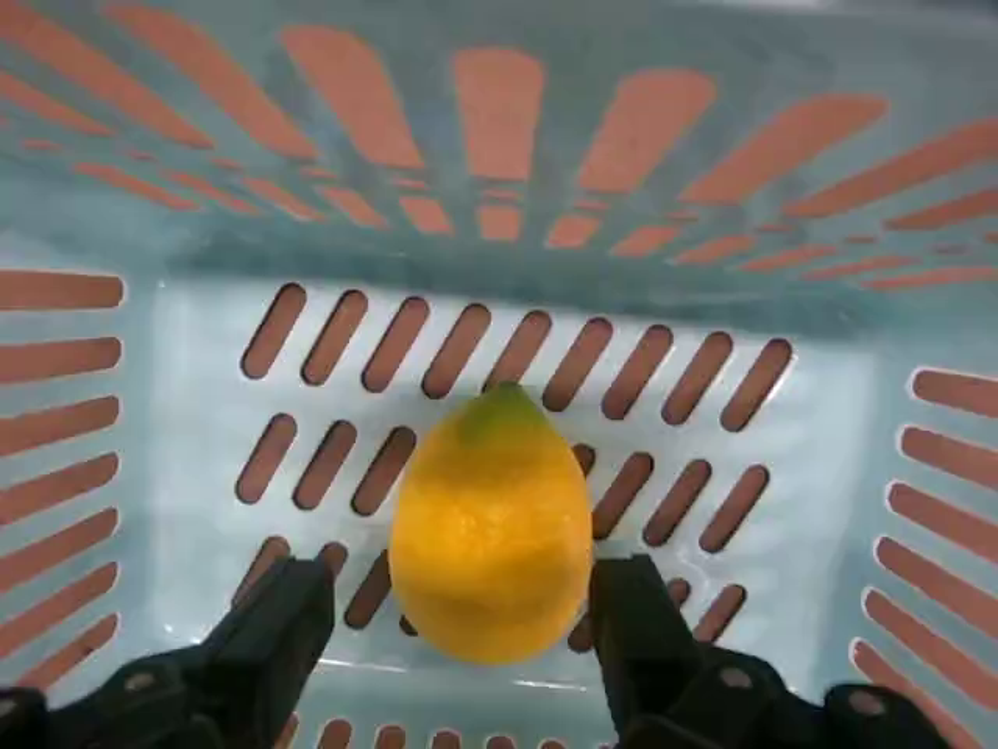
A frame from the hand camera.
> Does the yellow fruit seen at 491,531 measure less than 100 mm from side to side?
yes
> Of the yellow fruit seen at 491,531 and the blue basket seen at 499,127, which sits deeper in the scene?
yellow fruit
